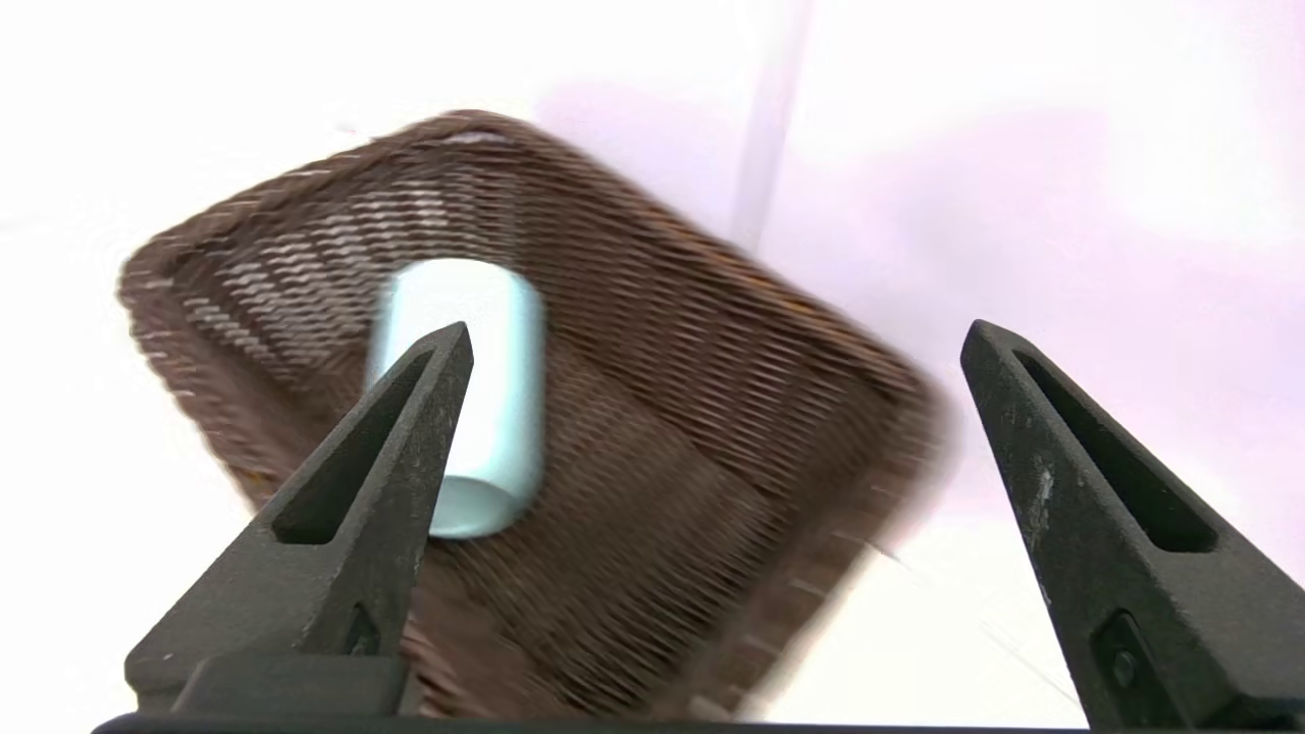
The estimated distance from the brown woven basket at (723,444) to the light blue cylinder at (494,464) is 11 centimetres.
